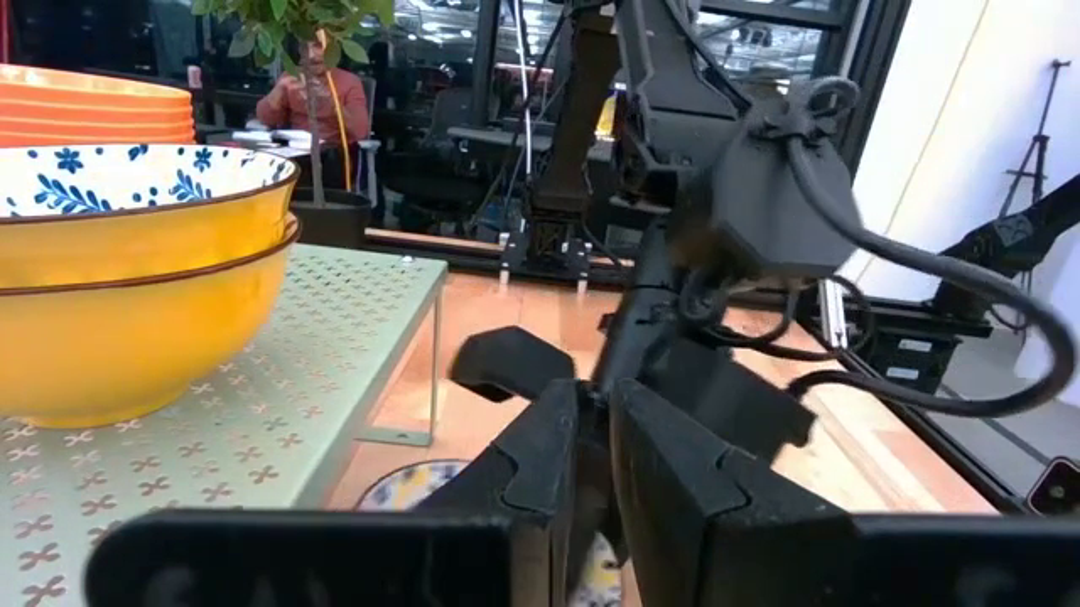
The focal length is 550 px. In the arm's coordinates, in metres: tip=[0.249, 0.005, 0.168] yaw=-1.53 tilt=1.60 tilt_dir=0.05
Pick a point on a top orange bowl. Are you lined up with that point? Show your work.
Top orange bowl: pixel (39, 85)
Where the gripper would land if it went straight down: (559, 593)
Gap right in the image: about -0.233 m
Gap up in the image: about 0.150 m
Image right, in the arm's axes = (cos(yaw), sin(yaw)) = (cos(-1.53), sin(-1.53)) = (0.041, -0.999)
Image up, in the arm's axes = (-sin(yaw), cos(yaw)) = (0.999, 0.041)
Move = gap right * image right + gap up * image up = -0.233 * (0.041, -0.999) + 0.150 * (0.999, 0.041) = (0.140, 0.239) m
Target = tip + move = (0.249, 0.005) + (0.140, 0.239) = (0.389, 0.244) m
Distance to move = sqrt(0.140^2 + 0.239^2) = 0.277 m
Lined up (within 0.02 m)? 0.277 >= 0.02, so no
